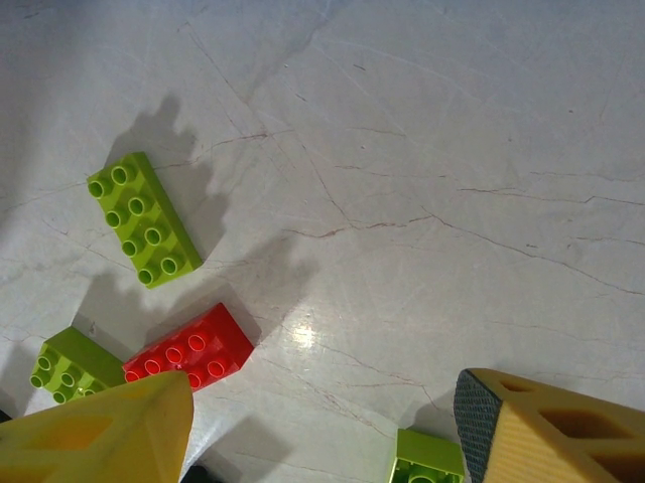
Prompt: With left and right reversed by mistake, which of the lime-green brick at (426, 458) or the red lego at (209, 347) would be picked as 'the one on the right'?
Response: the red lego

Prompt: If a divider is placed between the red lego at (209, 347) and the lime-green brick at (426, 458), on which side of it in the image does the red lego at (209, 347) end up, left or right?
Response: left

Prompt: To find the lime-green lego at (126, 188) in a copy of this photo rotated 180 degrees, should you look on the right or left?
Response: right

